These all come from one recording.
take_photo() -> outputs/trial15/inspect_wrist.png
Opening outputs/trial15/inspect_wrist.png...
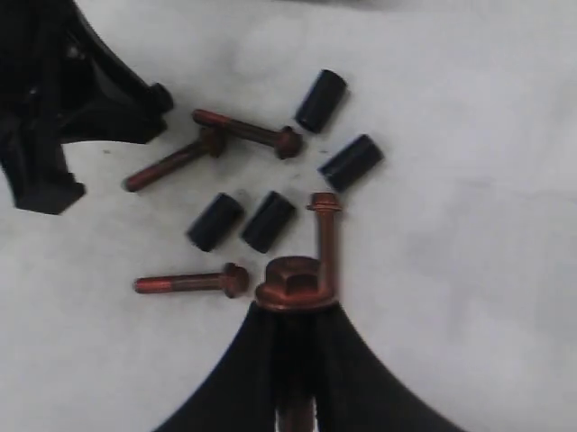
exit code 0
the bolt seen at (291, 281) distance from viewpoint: 0.099 m
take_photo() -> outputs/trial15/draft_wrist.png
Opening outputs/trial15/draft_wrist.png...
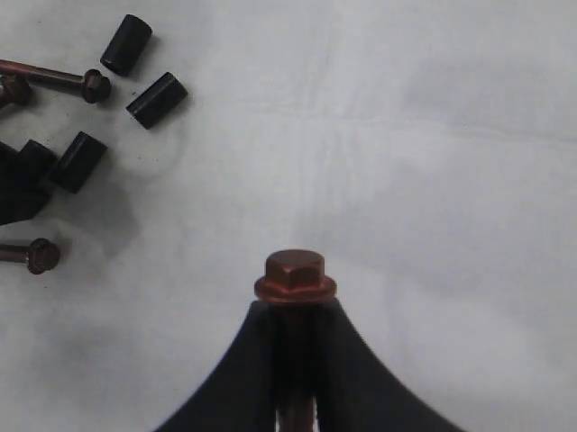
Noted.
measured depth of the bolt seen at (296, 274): 0.098 m
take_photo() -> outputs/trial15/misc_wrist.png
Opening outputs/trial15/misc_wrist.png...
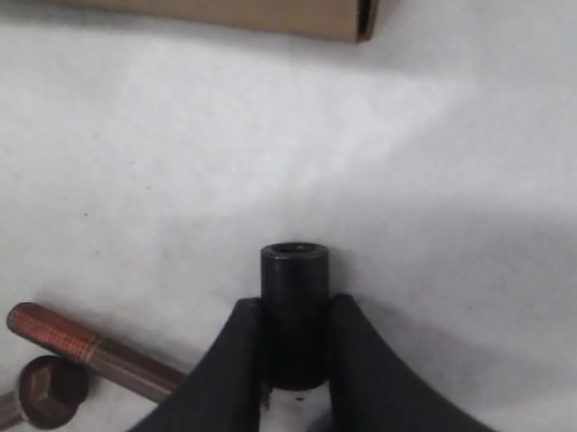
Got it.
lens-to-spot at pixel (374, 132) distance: 0.114 m
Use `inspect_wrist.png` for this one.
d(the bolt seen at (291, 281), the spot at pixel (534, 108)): 0.189 m
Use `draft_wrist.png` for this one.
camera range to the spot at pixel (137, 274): 0.256 m
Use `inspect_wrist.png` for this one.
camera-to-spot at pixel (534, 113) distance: 0.226 m
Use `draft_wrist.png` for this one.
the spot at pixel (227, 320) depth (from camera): 0.250 m
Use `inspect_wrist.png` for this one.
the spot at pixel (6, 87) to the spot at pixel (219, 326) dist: 0.159 m
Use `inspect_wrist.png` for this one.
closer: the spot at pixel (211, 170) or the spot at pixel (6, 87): the spot at pixel (6, 87)
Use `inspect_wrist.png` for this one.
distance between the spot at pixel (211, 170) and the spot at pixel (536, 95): 0.184 m
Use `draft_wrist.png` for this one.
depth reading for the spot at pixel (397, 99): 0.262 m
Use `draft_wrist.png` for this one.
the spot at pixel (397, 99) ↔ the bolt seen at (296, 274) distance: 0.190 m
